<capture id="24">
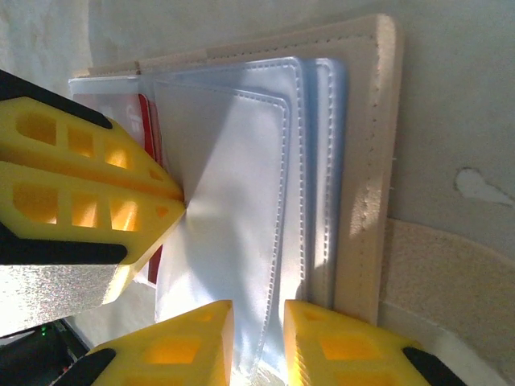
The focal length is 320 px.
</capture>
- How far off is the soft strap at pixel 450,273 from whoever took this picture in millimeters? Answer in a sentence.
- Measured from the camera, the soft strap at pixel 450,273 is 66 mm away.
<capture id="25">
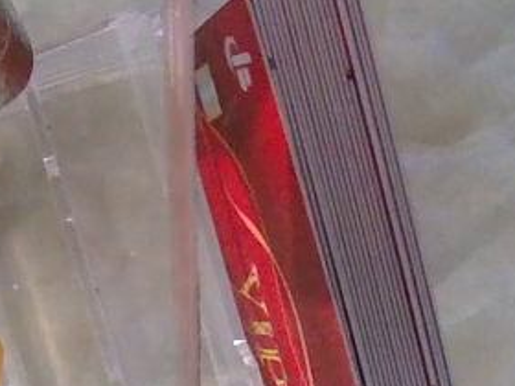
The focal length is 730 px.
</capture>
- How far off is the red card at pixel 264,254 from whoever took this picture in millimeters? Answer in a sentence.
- The camera is separated from the red card at pixel 264,254 by 148 mm.
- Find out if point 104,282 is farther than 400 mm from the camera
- No
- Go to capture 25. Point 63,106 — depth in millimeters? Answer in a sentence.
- From where the picture was taken, point 63,106 is about 214 mm away.
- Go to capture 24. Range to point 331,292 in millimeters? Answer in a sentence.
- Measured from the camera, point 331,292 is 84 mm away.
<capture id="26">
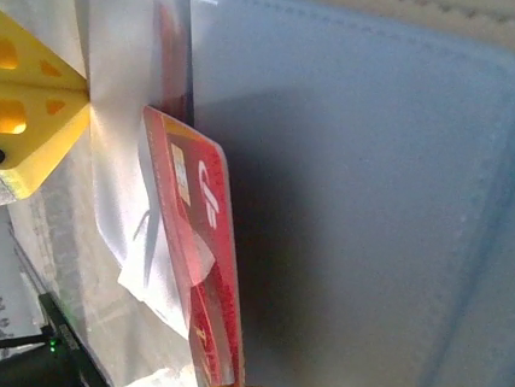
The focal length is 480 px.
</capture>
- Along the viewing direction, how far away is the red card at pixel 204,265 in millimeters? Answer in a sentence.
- The red card at pixel 204,265 appears at a camera distance of 88 mm.
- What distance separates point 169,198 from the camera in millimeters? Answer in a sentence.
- Point 169,198 has a depth from the camera of 102 mm.
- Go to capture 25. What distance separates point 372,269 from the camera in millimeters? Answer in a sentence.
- The depth of point 372,269 is 131 mm.
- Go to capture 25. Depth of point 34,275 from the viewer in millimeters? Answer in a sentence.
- Along the camera's viewing axis, point 34,275 is 217 mm out.
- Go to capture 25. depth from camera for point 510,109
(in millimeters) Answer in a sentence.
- The distance from the camera to point 510,109 is 205 mm.
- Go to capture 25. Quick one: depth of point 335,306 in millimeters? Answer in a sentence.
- Along the camera's viewing axis, point 335,306 is 130 mm out.
